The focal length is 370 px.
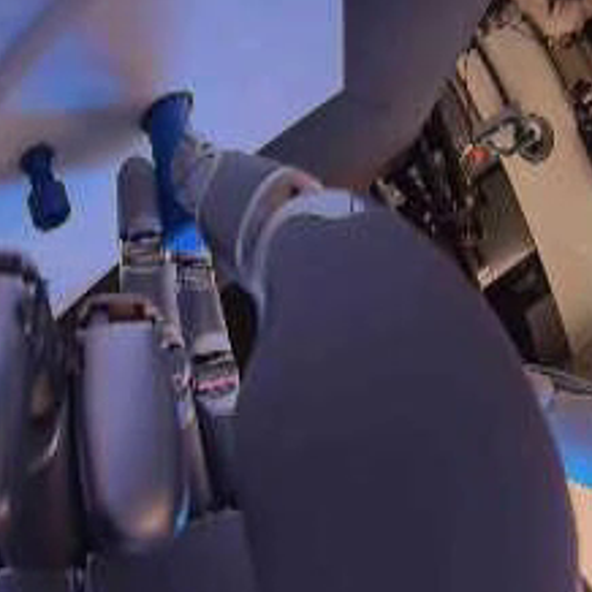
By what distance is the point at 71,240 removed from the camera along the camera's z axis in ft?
0.545

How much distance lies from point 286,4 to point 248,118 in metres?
0.065

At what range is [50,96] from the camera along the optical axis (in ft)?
0.280

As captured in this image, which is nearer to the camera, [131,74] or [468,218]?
[131,74]

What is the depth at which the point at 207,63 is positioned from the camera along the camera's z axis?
0.408ft

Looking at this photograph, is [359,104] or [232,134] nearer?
[232,134]

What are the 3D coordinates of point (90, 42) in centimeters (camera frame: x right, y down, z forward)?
(-5.6, -5.7, 8.2)

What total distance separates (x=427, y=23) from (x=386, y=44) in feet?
0.114

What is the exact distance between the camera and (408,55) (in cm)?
23.9

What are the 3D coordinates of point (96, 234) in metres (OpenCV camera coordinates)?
(-0.110, -0.027, 0.182)

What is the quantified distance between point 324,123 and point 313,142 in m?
0.022

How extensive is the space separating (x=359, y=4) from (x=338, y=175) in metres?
0.273

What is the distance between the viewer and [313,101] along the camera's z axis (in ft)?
0.710

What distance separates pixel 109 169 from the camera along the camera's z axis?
13.8cm

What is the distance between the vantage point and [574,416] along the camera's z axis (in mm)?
386

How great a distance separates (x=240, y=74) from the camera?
0.473 ft

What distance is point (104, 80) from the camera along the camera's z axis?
0.313 ft

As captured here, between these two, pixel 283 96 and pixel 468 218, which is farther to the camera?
pixel 468 218

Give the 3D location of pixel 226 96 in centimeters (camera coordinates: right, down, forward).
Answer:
(-3.0, -7.1, 15.1)

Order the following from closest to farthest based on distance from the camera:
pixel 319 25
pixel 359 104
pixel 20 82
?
pixel 20 82
pixel 319 25
pixel 359 104

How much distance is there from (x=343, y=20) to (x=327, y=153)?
172 mm

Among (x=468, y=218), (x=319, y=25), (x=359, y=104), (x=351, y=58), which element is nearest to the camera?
(x=319, y=25)

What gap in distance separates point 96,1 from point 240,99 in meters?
0.093
